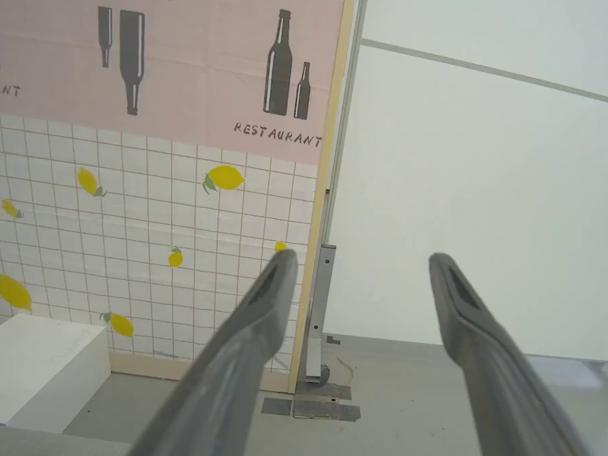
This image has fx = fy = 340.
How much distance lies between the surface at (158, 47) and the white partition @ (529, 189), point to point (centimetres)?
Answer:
92.0 centimetres
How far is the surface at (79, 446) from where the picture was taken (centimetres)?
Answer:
38.1 centimetres
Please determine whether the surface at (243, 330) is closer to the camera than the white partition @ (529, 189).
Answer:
Yes
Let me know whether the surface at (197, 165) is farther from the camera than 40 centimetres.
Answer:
Yes
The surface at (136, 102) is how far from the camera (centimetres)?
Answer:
70.0 centimetres
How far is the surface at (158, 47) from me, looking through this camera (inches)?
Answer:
26.2 inches
